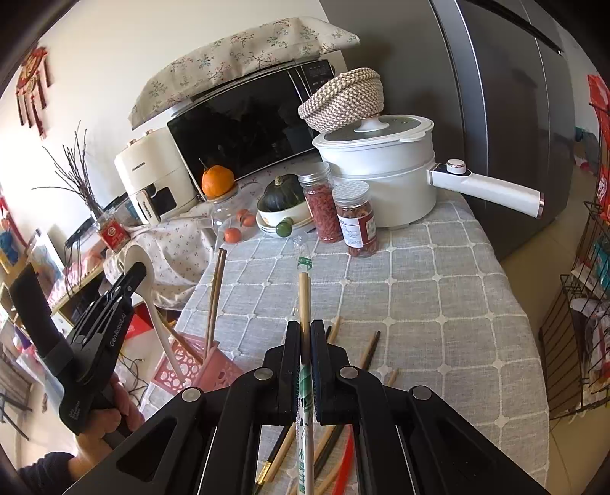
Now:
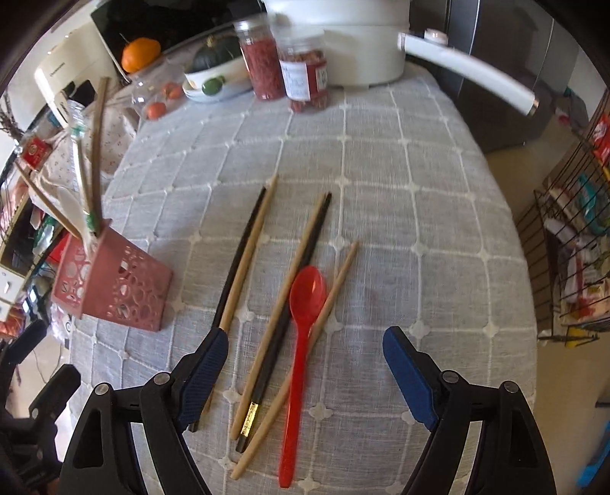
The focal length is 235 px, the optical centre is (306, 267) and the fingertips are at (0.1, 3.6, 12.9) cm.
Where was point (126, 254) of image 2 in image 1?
[224, 366]
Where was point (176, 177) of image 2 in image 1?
[257, 307]
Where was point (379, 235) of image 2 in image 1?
[414, 362]
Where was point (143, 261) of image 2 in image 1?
[235, 372]
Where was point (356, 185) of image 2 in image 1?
[399, 323]
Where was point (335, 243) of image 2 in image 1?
[381, 370]
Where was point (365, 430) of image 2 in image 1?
out of view
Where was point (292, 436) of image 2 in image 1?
out of view
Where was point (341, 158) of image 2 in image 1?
[388, 301]
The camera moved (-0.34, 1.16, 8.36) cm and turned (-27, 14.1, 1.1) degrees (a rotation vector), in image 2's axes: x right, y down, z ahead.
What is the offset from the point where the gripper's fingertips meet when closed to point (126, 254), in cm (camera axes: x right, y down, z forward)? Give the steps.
Match in image 1: (224, 366)
Lens distortion: too large to triangulate
Estimated depth: about 14.7 cm
Right of the camera: about -14.4 cm
Down from the camera: about -1.1 cm
From the fingertips = (right, down, depth) - fingertips = (-14.4, -1.1, 14.7) - (0.1, 3.6, 12.9) = (-14.5, -4.7, 1.8) cm
If I closed now, would that point be between the fingertips? no
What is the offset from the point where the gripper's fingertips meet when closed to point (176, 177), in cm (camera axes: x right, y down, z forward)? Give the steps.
Match in image 1: (257, 307)
Lens distortion: too large to triangulate
Estimated depth: about 25.9 cm
Right of the camera: about -17.1 cm
Down from the camera: about -11.9 cm
From the fingertips = (right, down, depth) - fingertips = (-17.1, -11.9, 25.9) - (0.1, 3.6, 12.9) = (-17.2, -15.5, 13.0) cm
If I closed now, would that point be between the fingertips? no
